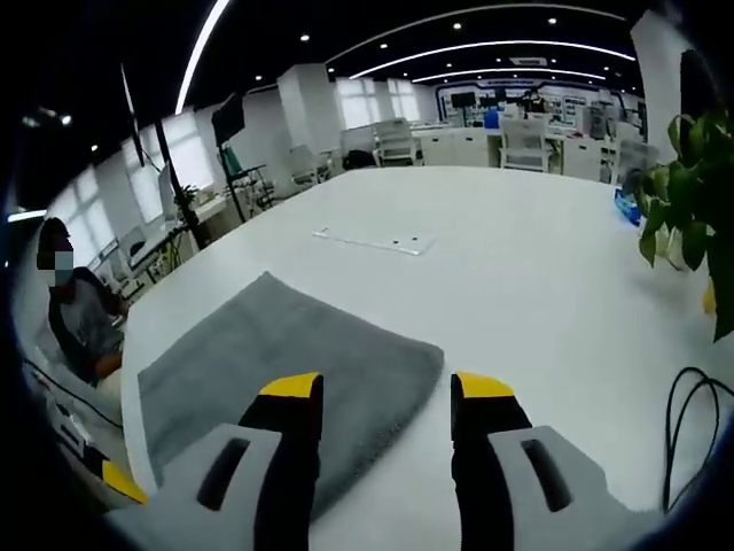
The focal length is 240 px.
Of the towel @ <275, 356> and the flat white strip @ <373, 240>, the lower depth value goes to the towel.
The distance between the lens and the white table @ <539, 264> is 29.5 centimetres.
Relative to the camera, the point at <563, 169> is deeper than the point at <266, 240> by 108.0 centimetres.
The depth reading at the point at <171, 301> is 45.8 centimetres.
